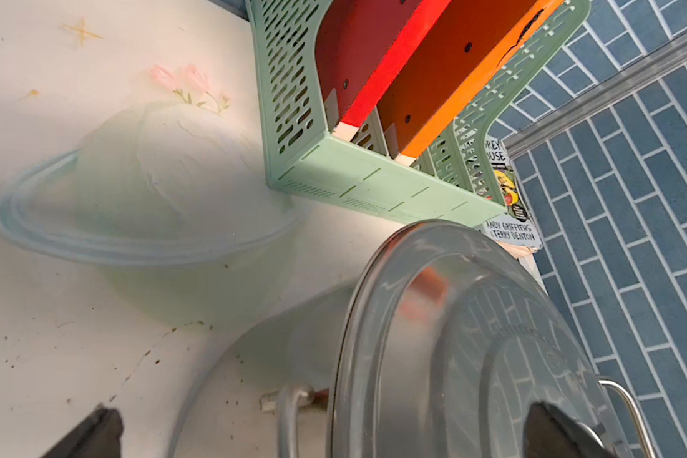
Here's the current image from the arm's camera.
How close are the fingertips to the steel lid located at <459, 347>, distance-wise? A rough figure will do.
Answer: That's about 0.11 m.
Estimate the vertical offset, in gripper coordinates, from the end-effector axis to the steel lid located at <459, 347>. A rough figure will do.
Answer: You'd move 0.06 m down.
